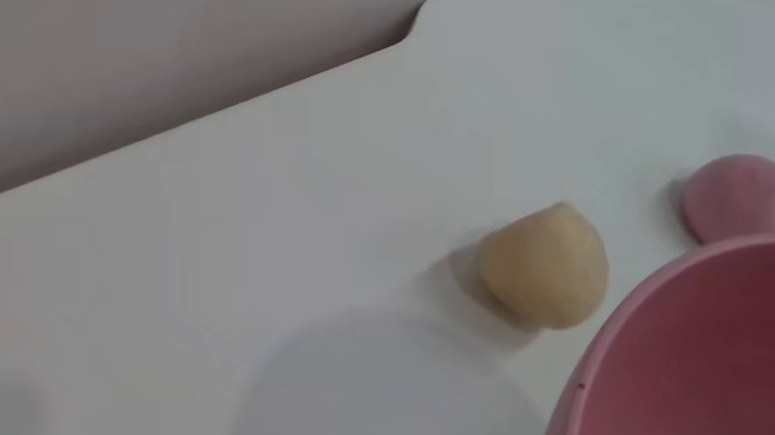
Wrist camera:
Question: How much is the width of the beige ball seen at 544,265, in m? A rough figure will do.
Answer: 0.05m wide.

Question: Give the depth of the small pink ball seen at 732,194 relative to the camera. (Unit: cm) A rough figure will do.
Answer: It's roughly 46cm from the lens.

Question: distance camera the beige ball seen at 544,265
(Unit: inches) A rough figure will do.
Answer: About 14in from the camera.

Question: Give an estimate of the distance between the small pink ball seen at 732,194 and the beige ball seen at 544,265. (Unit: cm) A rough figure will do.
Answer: The distance is about 15cm.

